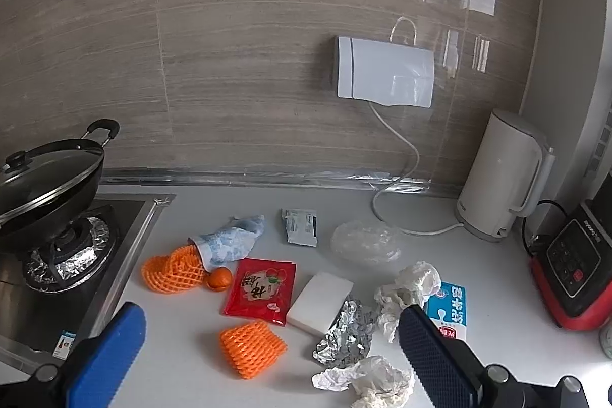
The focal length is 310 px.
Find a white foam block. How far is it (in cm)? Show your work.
Position in the image: (319, 306)
Edges: (300, 293), (337, 314)
Span in the image = √((337 − 300)² + (314 − 293)²) = 43 px
True span ≈ 6.0 cm
Distance = focal length × true span ÷ span in the image = 310 × 6.0 ÷ 43 = 43.3 cm
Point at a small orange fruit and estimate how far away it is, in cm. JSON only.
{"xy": [219, 278], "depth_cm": 45.2}
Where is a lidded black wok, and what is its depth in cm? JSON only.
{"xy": [29, 194], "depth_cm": 33.6}
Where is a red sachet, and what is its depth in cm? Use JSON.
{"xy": [261, 291], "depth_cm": 45.1}
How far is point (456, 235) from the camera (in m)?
0.56
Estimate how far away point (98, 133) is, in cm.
56.1
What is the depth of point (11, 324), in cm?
36.5
